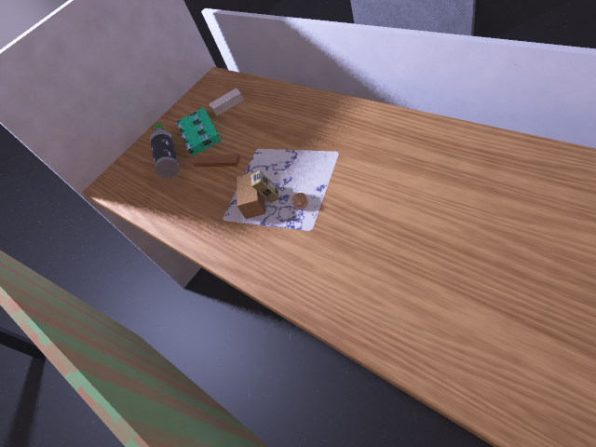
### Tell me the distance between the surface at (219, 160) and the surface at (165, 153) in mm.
About 164 millimeters.

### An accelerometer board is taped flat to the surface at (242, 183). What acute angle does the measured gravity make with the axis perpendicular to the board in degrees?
About 0°.

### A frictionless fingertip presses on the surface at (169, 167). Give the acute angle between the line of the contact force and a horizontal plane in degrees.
About 0°.

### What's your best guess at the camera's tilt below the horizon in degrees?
About 51°.

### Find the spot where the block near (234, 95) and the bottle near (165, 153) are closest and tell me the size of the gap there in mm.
About 161 millimeters.

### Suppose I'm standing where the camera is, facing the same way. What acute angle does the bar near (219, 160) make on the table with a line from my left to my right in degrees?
About 13°.

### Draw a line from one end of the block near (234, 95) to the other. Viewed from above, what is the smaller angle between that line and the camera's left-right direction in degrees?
About 29°.

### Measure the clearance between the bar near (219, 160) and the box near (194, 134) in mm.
About 27 millimeters.

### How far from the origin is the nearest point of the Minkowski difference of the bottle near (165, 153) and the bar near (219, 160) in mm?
About 42 millimeters.

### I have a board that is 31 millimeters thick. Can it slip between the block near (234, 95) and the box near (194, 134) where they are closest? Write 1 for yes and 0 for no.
0

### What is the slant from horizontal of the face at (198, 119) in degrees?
About 0°.

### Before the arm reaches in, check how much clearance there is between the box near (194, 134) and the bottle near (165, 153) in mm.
About 31 millimeters.

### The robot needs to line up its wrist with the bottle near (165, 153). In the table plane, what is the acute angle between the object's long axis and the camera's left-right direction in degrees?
About 70°.

